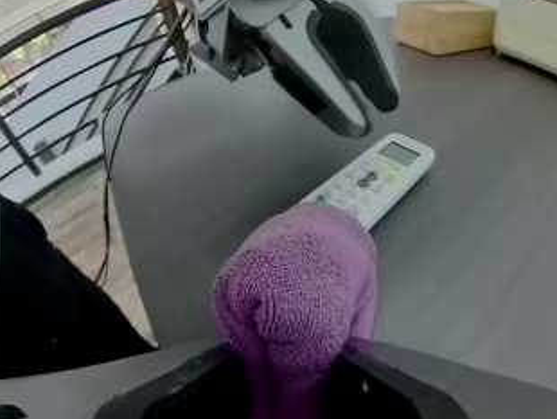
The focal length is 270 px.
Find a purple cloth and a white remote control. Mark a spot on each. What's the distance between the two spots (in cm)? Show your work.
Purple cloth: at (295, 292), depth ≈ 7.8 cm
White remote control: at (367, 189), depth ≈ 19.6 cm
Offset across the image ≈ 6.9 cm
Depth offset = 19.6 − 7.8 = 11.8 cm
Straight-line distance = √(offset across the image² + depth offset²) = √(6.9² + 11.8²) = 13.7 cm
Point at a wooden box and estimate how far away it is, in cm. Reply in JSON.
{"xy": [435, 26], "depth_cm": 39.2}
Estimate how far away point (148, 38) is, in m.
2.15
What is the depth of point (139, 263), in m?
0.20
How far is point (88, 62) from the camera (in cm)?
175.9
